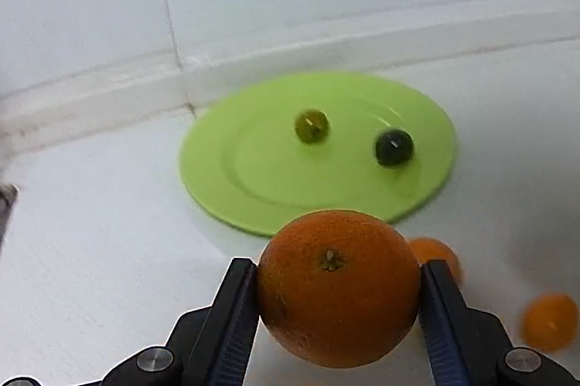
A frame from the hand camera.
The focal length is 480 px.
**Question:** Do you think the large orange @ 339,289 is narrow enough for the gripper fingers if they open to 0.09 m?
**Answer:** yes

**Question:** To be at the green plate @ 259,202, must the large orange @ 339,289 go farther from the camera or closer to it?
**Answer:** farther

